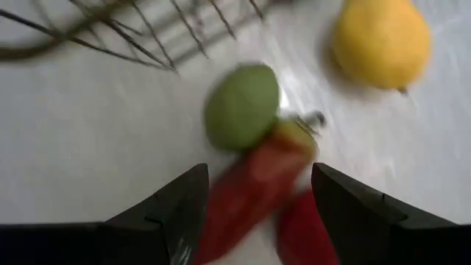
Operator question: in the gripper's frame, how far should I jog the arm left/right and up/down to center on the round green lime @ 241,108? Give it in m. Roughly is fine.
0.01 meters to the left, 0.02 meters up

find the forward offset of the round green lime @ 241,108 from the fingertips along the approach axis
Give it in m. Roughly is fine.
About 0.04 meters

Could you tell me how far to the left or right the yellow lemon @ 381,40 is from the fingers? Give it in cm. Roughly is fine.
7 centimeters to the right

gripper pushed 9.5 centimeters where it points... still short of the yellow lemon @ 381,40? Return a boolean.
False

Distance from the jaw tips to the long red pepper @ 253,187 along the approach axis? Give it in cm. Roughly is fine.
About 3 centimeters

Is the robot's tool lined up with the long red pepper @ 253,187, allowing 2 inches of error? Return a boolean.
True

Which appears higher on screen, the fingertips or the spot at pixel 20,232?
The fingertips

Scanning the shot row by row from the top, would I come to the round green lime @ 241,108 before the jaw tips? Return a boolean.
True

